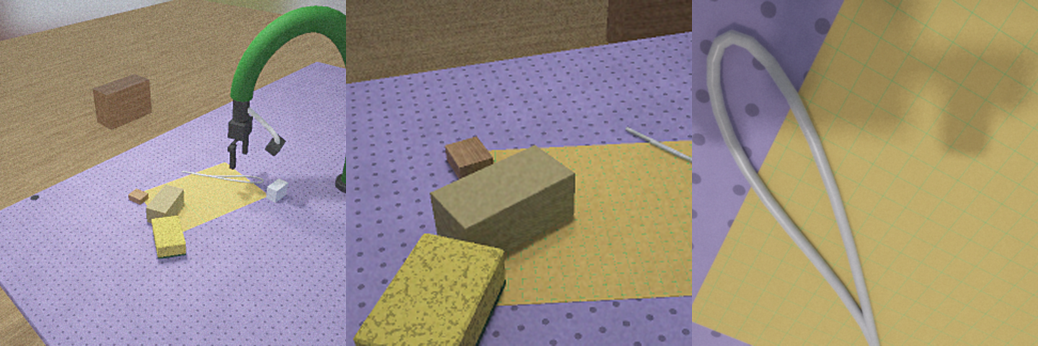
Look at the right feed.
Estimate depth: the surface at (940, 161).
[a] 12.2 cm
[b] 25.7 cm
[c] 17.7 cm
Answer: [c]
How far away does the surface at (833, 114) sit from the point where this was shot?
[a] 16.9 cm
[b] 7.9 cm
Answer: [a]
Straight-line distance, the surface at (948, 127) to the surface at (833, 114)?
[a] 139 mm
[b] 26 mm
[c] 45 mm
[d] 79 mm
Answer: [c]
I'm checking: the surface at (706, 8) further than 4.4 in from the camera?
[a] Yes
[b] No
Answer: [a]
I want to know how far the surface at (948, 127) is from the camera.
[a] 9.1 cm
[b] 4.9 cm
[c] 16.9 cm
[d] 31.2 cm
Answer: [c]
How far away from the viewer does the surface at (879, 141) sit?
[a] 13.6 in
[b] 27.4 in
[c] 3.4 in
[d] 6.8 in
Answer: [d]
